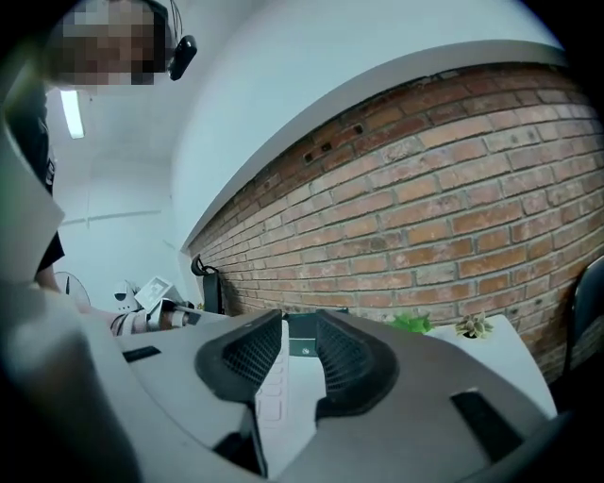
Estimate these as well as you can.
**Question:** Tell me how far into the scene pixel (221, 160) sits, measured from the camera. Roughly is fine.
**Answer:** About 0.59 meters.

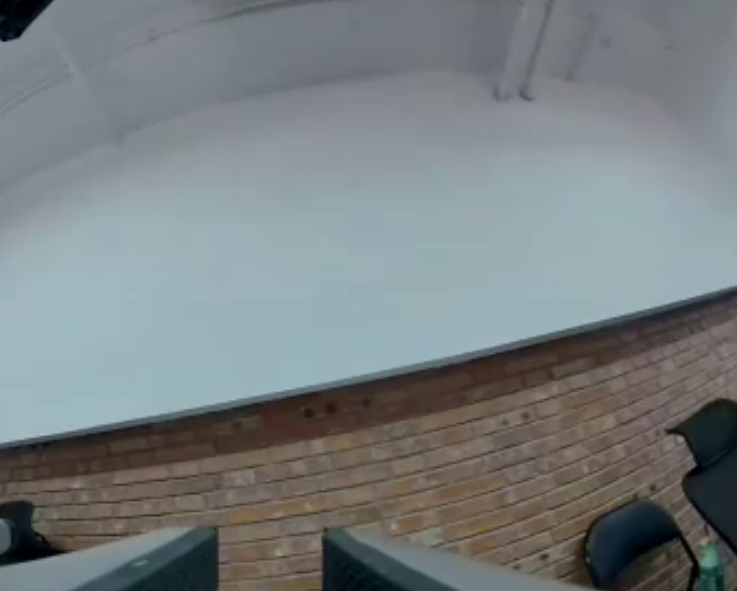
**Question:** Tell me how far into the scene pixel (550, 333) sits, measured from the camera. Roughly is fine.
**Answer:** About 1.15 meters.

